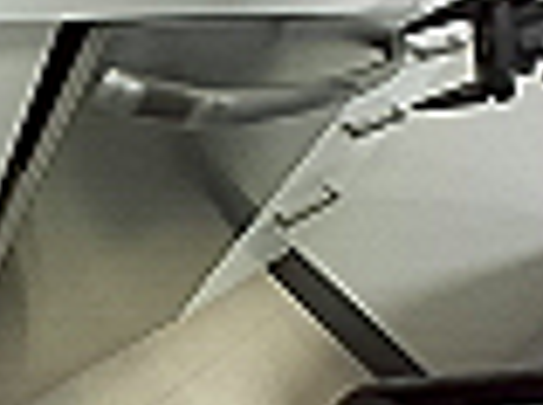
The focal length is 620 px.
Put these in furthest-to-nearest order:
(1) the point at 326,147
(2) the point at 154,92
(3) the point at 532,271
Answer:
(3) the point at 532,271, (1) the point at 326,147, (2) the point at 154,92

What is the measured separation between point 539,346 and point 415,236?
0.33 m

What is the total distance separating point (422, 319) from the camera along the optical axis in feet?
5.08

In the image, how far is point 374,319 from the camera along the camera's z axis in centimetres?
160.7

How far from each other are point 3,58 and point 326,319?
139.5 centimetres

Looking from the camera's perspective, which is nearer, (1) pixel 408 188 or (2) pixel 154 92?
(2) pixel 154 92

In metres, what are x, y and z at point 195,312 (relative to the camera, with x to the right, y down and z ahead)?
(-0.178, 0.257, 1.454)

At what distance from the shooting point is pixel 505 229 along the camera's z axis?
1.40 metres

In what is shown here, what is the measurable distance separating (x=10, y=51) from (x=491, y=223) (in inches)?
48.31

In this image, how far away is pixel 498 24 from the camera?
69.5 centimetres

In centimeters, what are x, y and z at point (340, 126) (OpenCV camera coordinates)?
(11.0, -12.7, 108.2)

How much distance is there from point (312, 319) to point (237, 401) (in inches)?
15.87

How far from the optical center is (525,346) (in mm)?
1462

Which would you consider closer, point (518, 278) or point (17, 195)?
point (17, 195)

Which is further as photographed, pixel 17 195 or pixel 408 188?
pixel 408 188

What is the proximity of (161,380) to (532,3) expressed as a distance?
93.5 centimetres

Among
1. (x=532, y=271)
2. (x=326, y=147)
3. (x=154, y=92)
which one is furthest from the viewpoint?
(x=532, y=271)

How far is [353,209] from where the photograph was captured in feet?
5.06

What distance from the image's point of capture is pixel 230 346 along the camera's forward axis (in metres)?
1.44

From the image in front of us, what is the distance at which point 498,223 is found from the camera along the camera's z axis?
1.40 metres

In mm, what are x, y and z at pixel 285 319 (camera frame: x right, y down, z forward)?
(28, 295, 1623)

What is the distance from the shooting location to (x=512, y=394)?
44.9 centimetres

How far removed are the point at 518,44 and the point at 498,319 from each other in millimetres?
898
